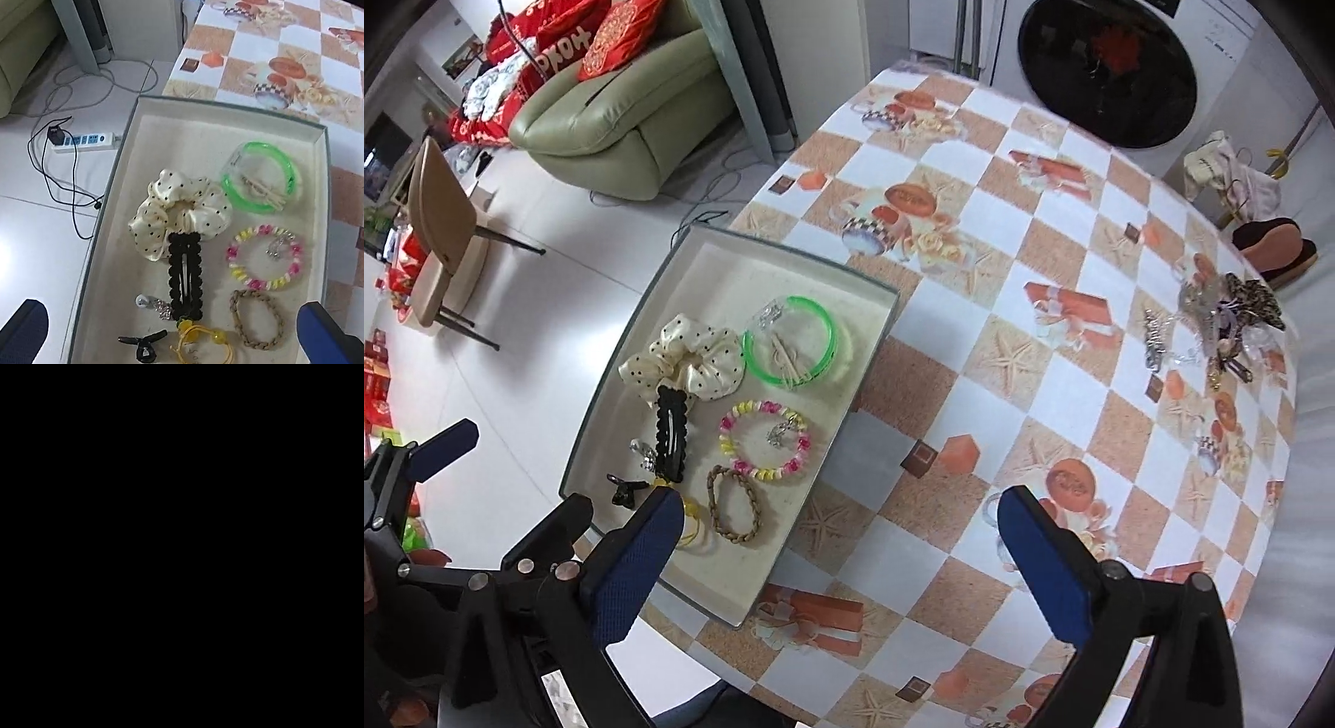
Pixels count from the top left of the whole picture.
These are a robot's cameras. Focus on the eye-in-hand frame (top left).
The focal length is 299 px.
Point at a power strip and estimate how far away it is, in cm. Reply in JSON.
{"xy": [83, 141], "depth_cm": 97.5}
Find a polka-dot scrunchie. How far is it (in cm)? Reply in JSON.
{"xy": [177, 211], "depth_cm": 27.6}
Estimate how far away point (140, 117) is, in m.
0.326
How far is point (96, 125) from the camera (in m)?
1.017
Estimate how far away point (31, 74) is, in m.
1.122
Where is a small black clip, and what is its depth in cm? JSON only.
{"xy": [144, 346], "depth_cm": 24.3}
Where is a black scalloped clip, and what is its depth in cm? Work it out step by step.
Pixel: (185, 276)
Edge pixels: (183, 233), (187, 318)
Span in the image = √((187 − 183)² + (318 − 233)²) = 85 px
Real span ≈ 7.7 cm
Depth = focal length × real span / span in the image = 299 × 7.7 / 85 = 27.1 cm
